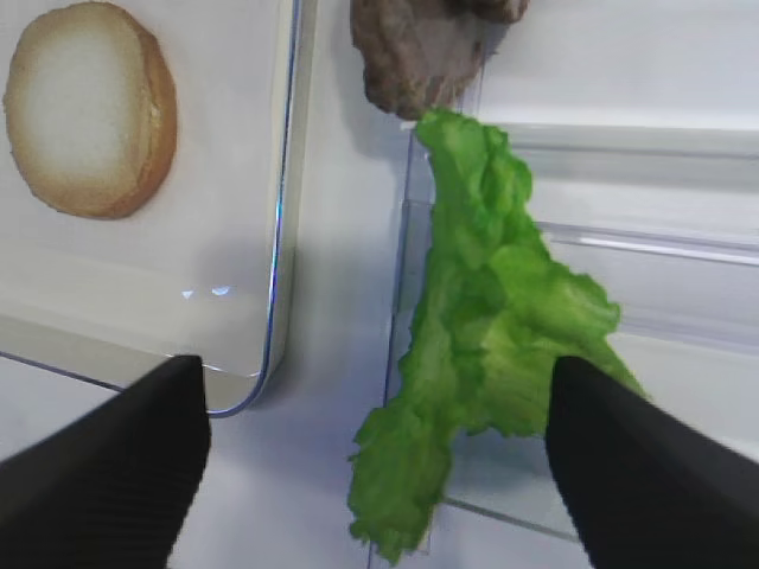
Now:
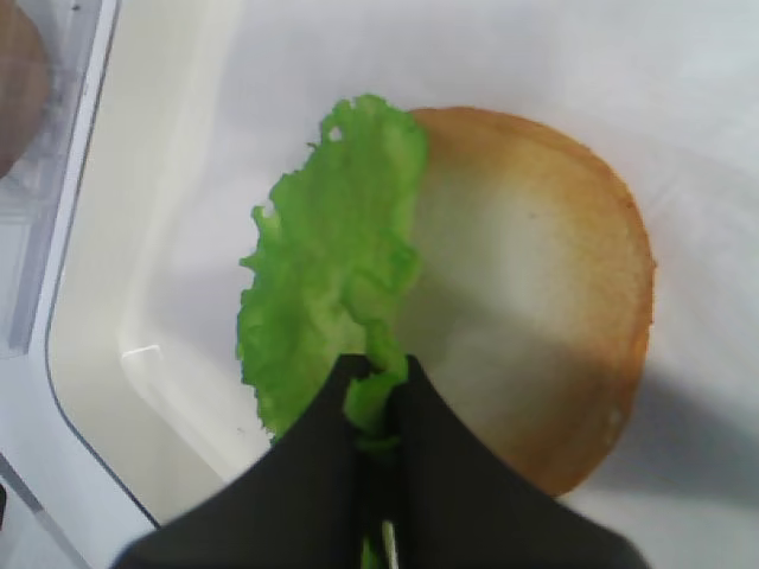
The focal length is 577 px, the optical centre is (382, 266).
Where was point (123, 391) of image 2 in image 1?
out of view
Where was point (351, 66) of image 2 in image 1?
[20, 26]
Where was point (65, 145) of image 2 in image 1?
out of view
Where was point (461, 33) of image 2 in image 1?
out of view
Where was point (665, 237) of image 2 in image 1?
[163, 34]
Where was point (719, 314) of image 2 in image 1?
[192, 57]
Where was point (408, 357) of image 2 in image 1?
on the gripper
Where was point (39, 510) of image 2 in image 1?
out of view
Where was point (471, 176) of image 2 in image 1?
[65, 33]
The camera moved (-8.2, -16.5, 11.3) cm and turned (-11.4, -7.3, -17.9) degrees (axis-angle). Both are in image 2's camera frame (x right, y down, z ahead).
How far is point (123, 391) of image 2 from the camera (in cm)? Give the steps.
Match in image 1: out of view, so can't triangulate
Estimated depth ≈ 23.5 cm
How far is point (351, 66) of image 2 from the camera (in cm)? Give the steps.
Match in image 1: (20, 26)
Lens distortion: small
Corrected for the turn = (20, 26) rotated by (11.4, 7.3, 17.9) degrees = (189, -200)
Parallax in y = -200 − 66 = -266 px
Pixels from centre = -200 − 266 = -466 px
Depth = (focal length × move down − pixels from centre × move ahead) ÷ parallax = (577 × (-16.5) − (-466) × 11.3) ÷ (-266) = (-9520.5 − (-5265.8)) ÷ (-266) = -4254.7 ÷ (-266) = 16.0 cm
